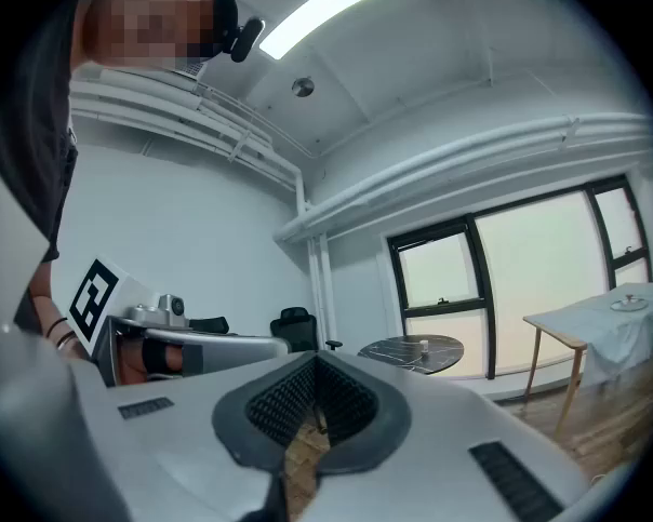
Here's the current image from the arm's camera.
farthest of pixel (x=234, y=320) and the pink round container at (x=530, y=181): Not in view
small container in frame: Y
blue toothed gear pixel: No blue toothed gear in view
